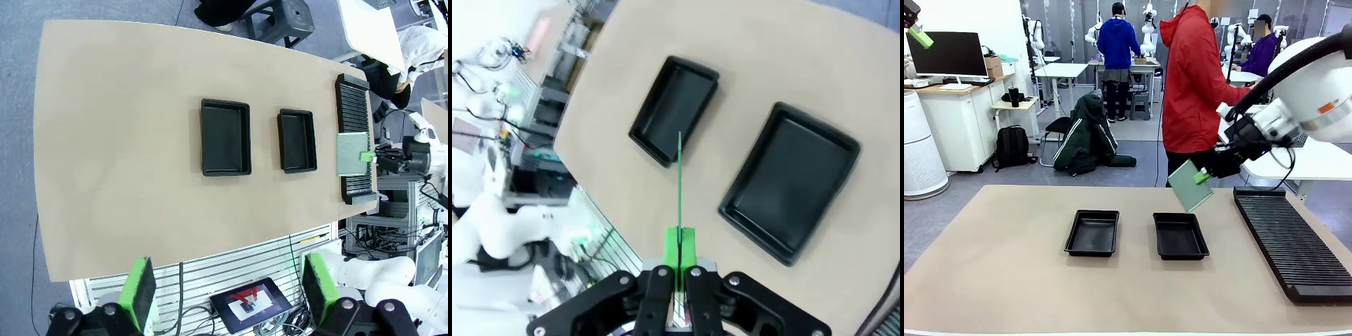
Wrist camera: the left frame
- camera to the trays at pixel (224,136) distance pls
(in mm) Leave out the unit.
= 731
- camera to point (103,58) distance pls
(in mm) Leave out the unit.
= 577
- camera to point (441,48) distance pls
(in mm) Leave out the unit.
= 1703
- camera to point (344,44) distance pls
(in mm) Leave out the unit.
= 2463
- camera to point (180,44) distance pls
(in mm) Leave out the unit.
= 674
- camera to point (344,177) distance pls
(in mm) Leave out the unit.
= 960
